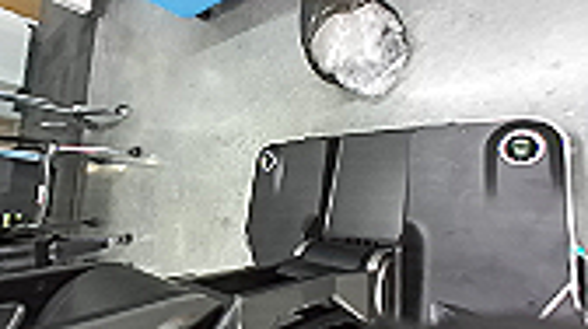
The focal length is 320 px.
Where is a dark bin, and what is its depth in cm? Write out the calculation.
Position in the image: (309, 43)
Endpoints: (306, 49), (411, 49)
Size in pixels = 411 - 306 = 105 px
Physical size ≈ 30.1 cm
Distance from the camera = focal length · physical size / size in pixels = 320 · 30.1 / 105 = 91.7 cm
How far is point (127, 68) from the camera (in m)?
2.098
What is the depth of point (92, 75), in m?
2.496
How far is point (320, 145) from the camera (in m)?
0.744
